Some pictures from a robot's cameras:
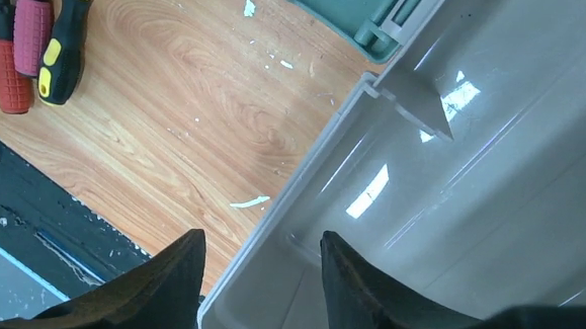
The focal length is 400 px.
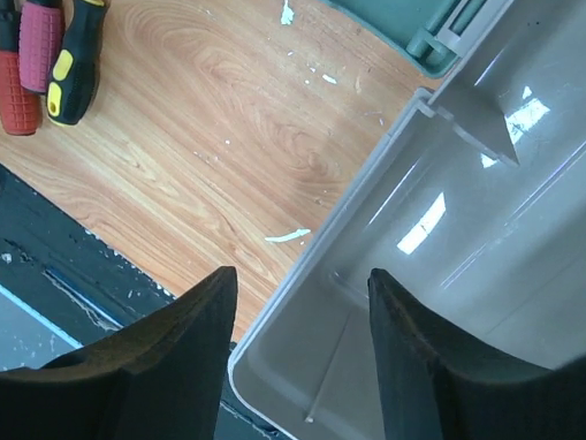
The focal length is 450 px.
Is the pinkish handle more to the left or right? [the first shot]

left

